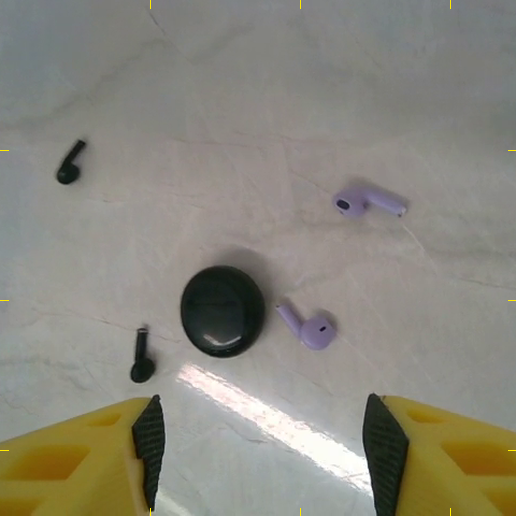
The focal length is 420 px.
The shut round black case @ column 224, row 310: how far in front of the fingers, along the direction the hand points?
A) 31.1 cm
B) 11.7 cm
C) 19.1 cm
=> B
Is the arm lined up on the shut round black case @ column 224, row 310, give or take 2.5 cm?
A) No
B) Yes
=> A
